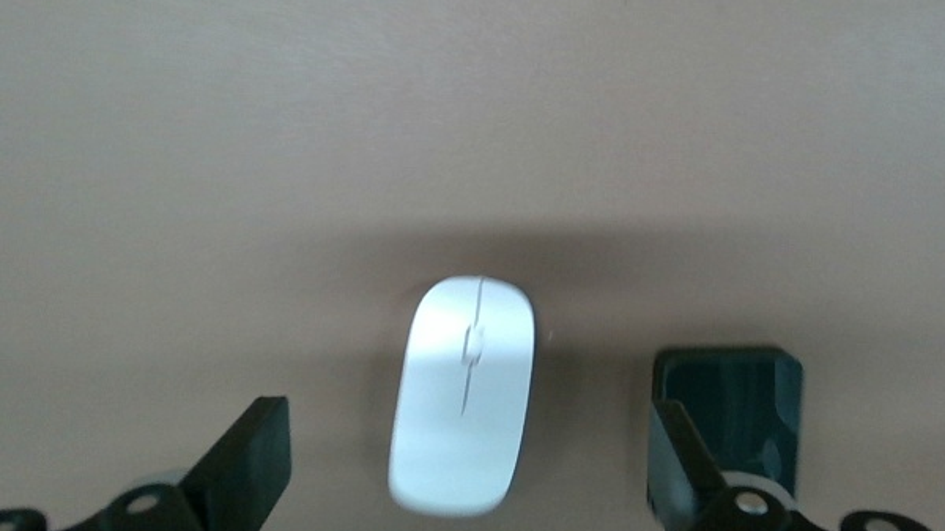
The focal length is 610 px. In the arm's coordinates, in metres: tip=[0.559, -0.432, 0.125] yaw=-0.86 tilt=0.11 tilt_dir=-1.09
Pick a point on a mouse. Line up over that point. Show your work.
Mouse: at (470, 345)
Where the gripper would land: (458, 287)
Offset right in the picture: about 0.004 m
Offset up in the picture: about -0.026 m
Picture right, in the arm's axes = (cos(yaw), sin(yaw)) = (cos(-0.86), sin(-0.86)) = (0.652, -0.758)
Picture up, in the arm's axes = (-sin(yaw), cos(yaw)) = (0.758, 0.652)
Move = offset right * picture right + offset up * picture up = 0.004 * (0.652, -0.758) + (-0.026) * (0.758, 0.652) = (-0.017, -0.020) m
Goal = tip + move = (0.559, -0.432) + (-0.017, -0.020) = (0.542, -0.452) m
Length of the move = sqrt((-0.017)^2 + (-0.020)^2) = 0.026 m
Lined up already (within 0.02 m)? 0.026 >= 0.02, so no
